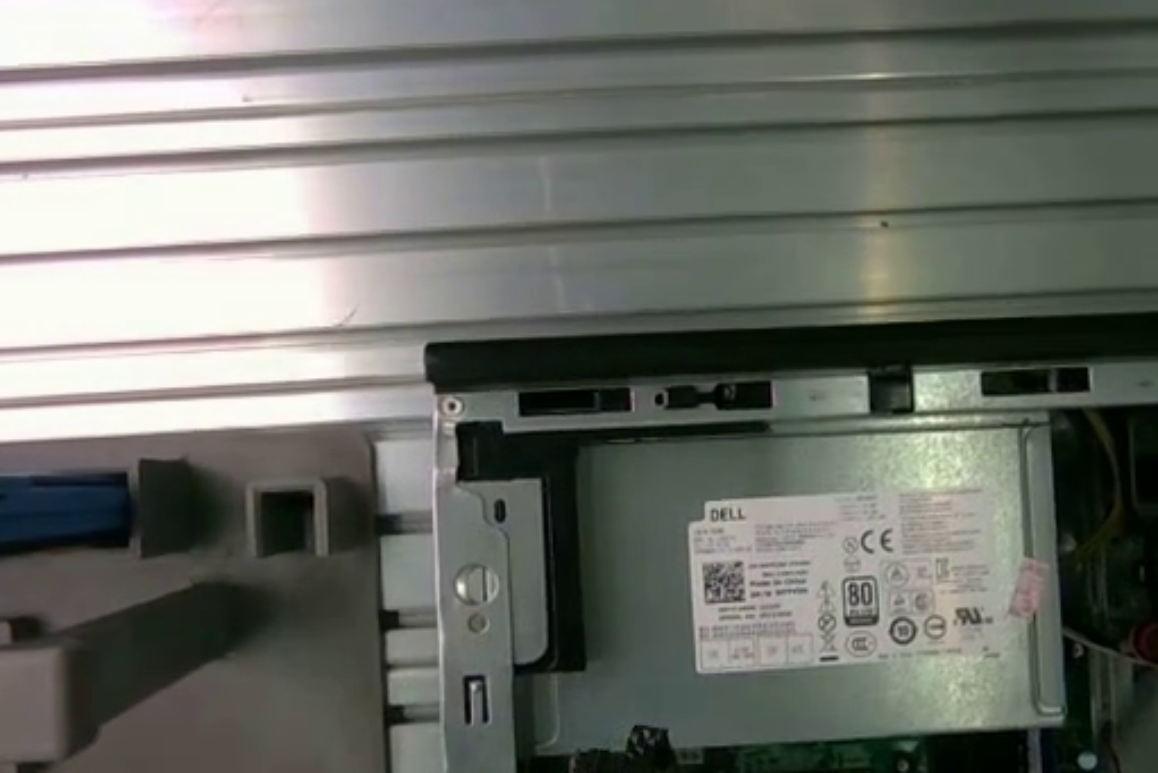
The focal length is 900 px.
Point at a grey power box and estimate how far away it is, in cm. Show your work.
Position in the image: (814, 588)
Endpoints: (585, 599), (1033, 574)
Size in the image = √((1033 − 585)² + (599 − 574)²) = 449 px
True size ≈ 11.2 cm
Depth = focal length × true size ÷ size in the image = 900 × 11.2 ÷ 449 = 22.4 cm
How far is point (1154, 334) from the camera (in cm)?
21.3
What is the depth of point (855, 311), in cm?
38.4
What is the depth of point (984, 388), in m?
0.21
